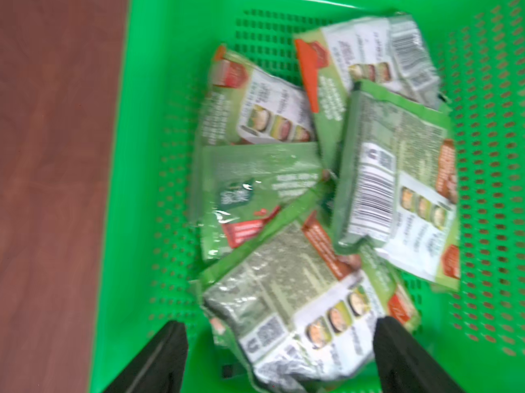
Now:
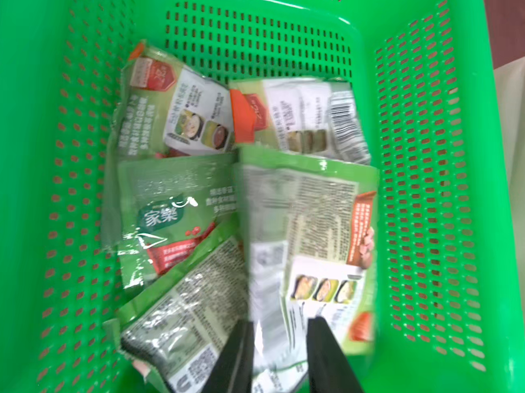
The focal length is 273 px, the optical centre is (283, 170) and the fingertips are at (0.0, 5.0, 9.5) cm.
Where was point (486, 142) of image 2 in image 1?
out of view
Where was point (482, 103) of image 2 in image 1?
out of view
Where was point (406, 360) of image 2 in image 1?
[468, 360]
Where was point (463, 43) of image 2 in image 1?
out of view
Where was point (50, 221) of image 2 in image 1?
[157, 189]
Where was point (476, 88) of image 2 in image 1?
out of view
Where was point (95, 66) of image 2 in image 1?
[187, 67]
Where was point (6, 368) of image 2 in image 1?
[129, 301]
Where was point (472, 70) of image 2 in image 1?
out of view
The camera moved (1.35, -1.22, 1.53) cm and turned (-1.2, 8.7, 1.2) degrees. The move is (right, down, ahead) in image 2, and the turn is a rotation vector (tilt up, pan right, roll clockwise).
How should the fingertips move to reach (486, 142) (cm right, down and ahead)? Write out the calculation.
Same point in image 1: out of view, so can't triangulate
Depth ≈ 18.4 cm
Right of the camera = (x - centre x) * depth / focal length = (486 - 283) * 18.4 / 273 = 13.7 cm
Down from the camera = (y - centre y) * depth / focal length = (142 - 170) * 18.4 / 273 = -1.9 cm
From the fingertips = (right, down, depth) - fingertips = (13.7, -1.9, 18.4) - (0.0, 5.0, 9.5) = (13.7, -6.9, 8.9) cm
Between the fingers? no
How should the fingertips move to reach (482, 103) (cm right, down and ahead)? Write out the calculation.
Same point in image 1: out of view, so can't triangulate
Depth ≈ 18.8 cm
Right of the camera ≈ 13.8 cm
Down from the camera ≈ -4.4 cm
From the fingertips = (right, down, depth) - fingertips = (13.8, -4.4, 18.8) - (0.0, 5.0, 9.5) = (13.8, -9.4, 9.3) cm
Between the fingers? no
